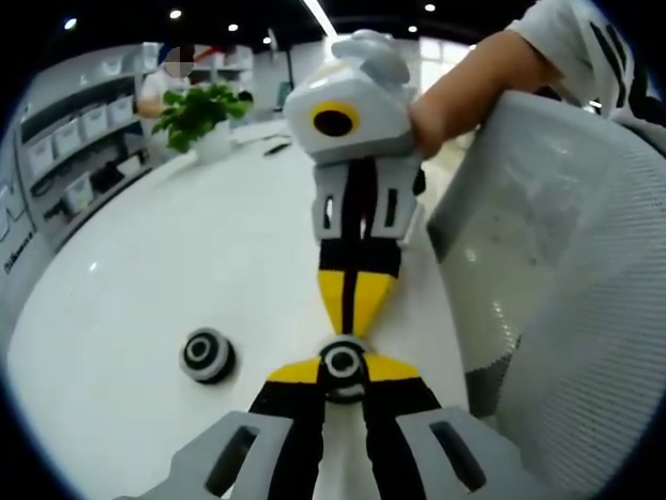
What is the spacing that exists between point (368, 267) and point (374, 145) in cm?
7.7

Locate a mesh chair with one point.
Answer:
(569, 281)

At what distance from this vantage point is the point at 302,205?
0.313m

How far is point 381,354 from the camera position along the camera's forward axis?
0.139m

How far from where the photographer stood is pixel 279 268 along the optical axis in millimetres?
215

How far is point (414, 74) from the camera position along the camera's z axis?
340.1 cm

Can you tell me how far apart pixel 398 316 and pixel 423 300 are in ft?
0.088

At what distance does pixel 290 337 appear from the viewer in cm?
15.5

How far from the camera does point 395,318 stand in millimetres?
161

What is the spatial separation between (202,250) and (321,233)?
0.180 m

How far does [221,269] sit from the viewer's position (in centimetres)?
22.1

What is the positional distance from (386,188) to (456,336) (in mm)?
118

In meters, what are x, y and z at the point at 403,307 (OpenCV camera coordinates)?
(0.054, 0.045, 0.167)

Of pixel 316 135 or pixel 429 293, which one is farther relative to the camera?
pixel 429 293

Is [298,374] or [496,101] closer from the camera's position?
[298,374]

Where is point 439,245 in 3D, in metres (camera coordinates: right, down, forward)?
(0.126, -0.005, 0.250)

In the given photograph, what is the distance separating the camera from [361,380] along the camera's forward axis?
11.2 cm

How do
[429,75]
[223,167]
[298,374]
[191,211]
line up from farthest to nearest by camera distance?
[429,75]
[223,167]
[191,211]
[298,374]
